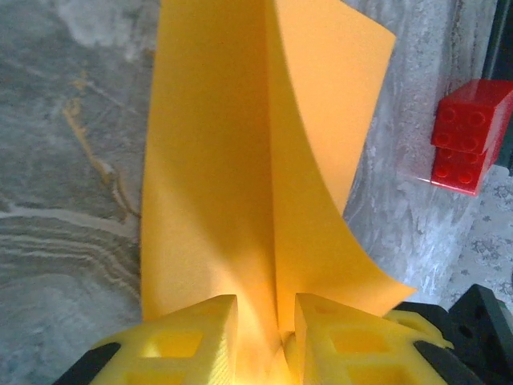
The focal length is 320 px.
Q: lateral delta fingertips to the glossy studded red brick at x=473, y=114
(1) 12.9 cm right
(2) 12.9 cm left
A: (1) 12.9 cm right
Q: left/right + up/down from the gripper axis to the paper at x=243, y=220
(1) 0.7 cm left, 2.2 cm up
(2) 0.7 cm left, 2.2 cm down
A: (1) 0.7 cm left, 2.2 cm up
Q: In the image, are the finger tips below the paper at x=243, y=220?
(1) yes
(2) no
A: (1) yes
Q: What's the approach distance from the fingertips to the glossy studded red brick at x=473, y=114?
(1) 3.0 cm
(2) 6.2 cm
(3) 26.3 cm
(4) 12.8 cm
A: (4) 12.8 cm
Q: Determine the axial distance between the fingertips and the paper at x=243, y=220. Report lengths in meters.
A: 0.015 m
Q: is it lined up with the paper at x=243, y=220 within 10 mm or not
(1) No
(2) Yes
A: (1) No
